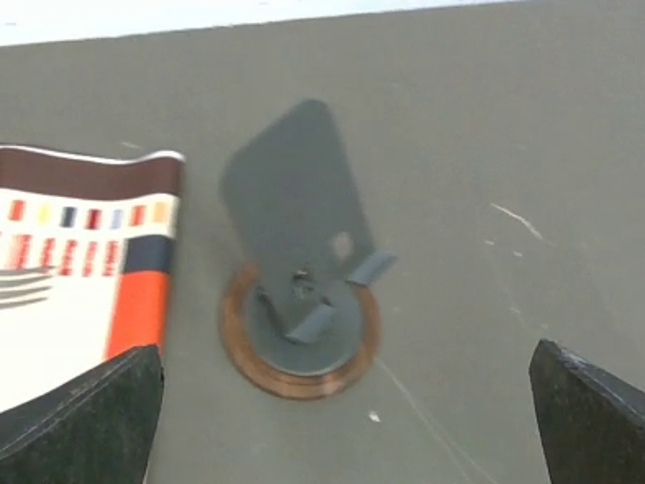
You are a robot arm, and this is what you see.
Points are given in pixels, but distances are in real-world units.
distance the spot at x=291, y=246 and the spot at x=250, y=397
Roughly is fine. 10cm
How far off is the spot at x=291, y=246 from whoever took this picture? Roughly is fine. 30cm
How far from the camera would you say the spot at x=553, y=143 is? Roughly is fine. 49cm
